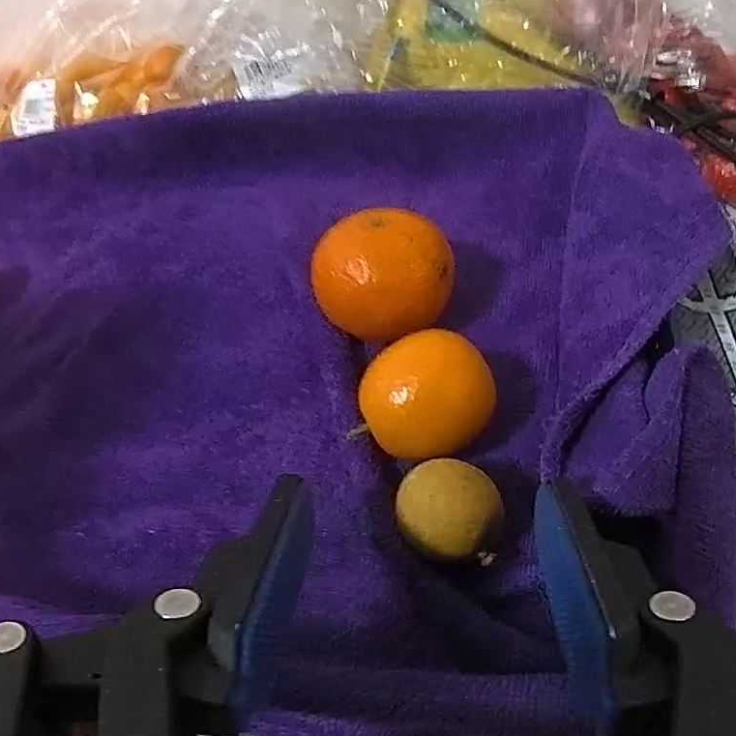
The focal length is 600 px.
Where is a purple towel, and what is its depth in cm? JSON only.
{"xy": [147, 360], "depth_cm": 18.0}
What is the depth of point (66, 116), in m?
0.262
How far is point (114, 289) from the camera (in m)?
0.204
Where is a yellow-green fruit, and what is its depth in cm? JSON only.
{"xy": [448, 500], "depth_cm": 12.5}
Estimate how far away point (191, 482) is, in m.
0.152
